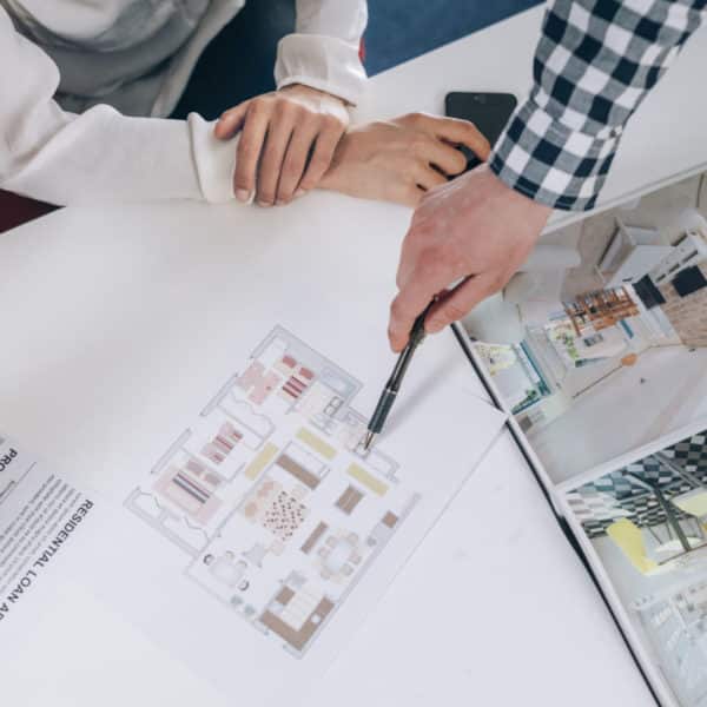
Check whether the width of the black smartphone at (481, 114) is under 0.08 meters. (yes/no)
yes
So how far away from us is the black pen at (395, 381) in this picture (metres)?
Around 0.90 meters.
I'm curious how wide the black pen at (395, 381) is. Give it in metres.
About 0.01 meters, judging by the image.
